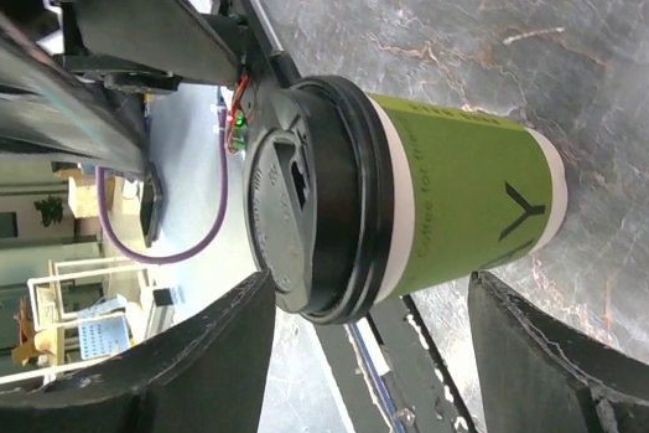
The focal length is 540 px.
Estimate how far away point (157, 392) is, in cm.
7.1
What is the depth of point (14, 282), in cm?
493.4
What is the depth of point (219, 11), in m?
0.53
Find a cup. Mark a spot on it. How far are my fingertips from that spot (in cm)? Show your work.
Where the fingertips would meet: at (370, 282), depth ≈ 15.0 cm
Cup: at (406, 194), depth ≈ 16.2 cm
Forward = object depth - fingertip depth = 16.2 - 15.0 = 1.2 cm
Right of the fingertips ≈ 1.1 cm
Down from the fingertips ≈ -2.5 cm
Straight-line distance = √(forward² + right² + down²) = √(1.2² + 1.1² + (-2.5)²) = 3.0 cm
